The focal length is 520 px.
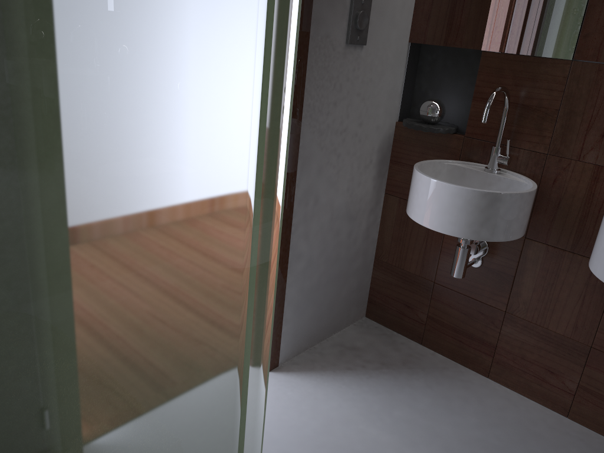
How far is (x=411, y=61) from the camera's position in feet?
7.11

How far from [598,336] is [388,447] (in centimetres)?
84

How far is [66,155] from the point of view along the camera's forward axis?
0.44 metres

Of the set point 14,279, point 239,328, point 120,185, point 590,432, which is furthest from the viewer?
point 590,432

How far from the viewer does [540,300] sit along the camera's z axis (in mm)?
1964

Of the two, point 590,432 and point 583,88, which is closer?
point 583,88

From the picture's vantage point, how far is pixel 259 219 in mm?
641

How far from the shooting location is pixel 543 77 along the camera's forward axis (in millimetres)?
1799

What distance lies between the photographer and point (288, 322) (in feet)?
6.83

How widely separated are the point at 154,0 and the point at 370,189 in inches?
72.0

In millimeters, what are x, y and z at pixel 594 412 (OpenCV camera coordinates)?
(1070, 679, 1916)

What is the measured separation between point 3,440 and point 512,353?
77.8 inches

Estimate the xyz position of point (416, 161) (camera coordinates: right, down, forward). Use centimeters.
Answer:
(48, -27, 219)

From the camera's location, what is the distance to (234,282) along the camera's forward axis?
642 millimetres

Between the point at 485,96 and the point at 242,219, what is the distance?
1.60m

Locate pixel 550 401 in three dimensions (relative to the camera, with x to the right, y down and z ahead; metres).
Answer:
(0.96, 0.68, 2.02)

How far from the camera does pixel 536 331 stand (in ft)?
6.56

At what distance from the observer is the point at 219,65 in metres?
0.53

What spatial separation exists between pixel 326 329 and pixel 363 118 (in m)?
0.93

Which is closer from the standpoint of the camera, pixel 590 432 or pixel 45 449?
pixel 45 449

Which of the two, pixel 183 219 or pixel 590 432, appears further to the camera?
pixel 590 432

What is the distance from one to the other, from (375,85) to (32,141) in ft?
5.76

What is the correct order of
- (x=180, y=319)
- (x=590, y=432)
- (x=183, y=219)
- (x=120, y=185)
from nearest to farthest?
(x=120, y=185) < (x=183, y=219) < (x=180, y=319) < (x=590, y=432)
